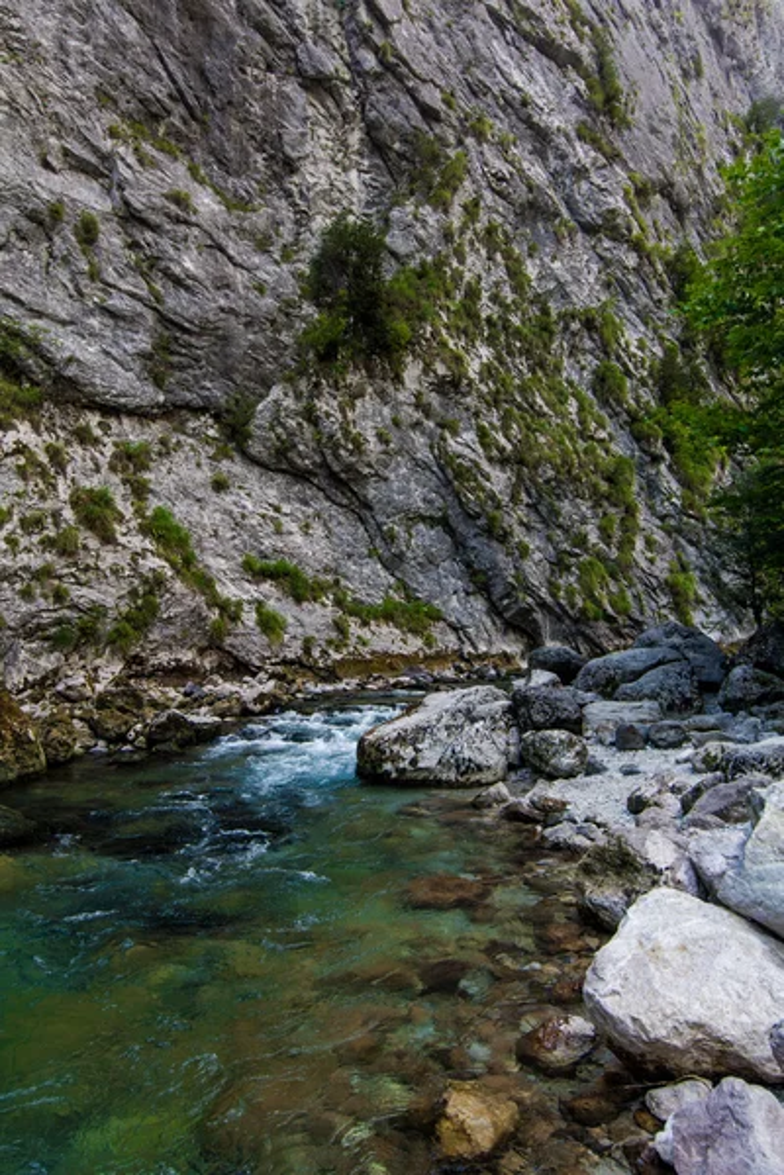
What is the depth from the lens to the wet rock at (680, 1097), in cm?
328.1
